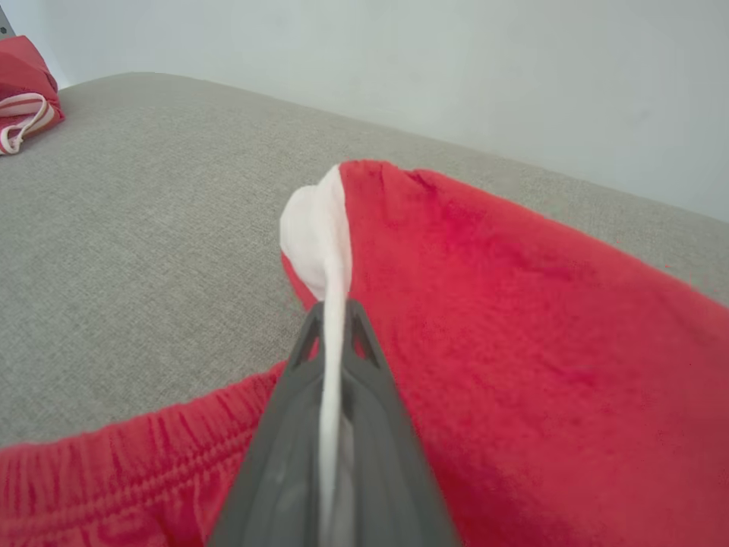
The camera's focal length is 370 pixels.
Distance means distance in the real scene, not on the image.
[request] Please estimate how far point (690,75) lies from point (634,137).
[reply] Going straight from point (690,75) to point (634,137) covers 6.1 cm.
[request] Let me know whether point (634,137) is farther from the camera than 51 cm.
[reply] Nope.
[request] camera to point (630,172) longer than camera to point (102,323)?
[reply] Yep.
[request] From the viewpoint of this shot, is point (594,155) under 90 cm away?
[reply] Yep.
